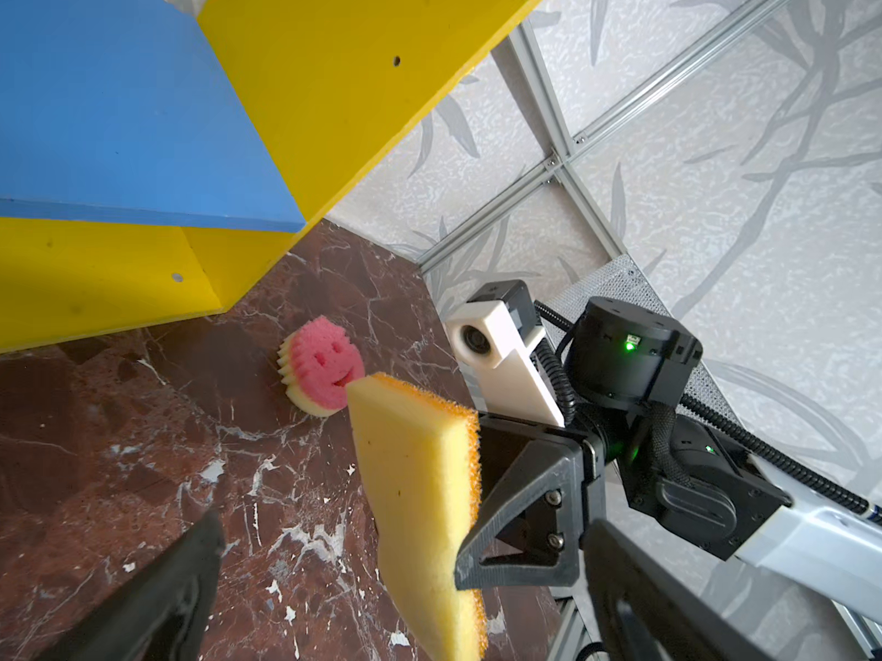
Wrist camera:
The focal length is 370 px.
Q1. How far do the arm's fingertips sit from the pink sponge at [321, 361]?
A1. 33.6 centimeters.

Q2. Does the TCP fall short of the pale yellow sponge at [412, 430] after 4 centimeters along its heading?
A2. Yes.

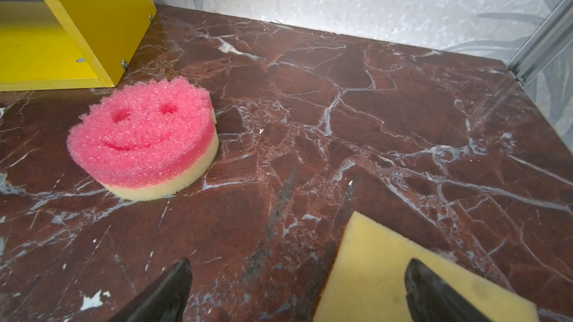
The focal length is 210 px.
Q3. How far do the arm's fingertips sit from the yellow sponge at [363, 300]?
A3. 6.4 centimeters.

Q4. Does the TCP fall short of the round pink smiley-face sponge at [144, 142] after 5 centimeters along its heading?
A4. Yes.

